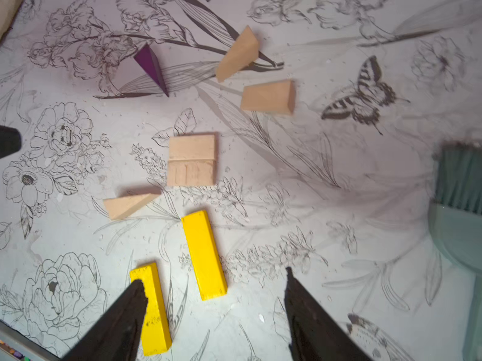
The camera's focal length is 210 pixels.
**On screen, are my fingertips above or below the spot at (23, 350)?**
above

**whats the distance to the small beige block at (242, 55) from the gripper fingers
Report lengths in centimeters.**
24.3 cm

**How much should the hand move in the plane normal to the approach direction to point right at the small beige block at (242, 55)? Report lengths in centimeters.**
right: 3.2 cm, up: 9.6 cm

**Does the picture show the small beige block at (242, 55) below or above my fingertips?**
above

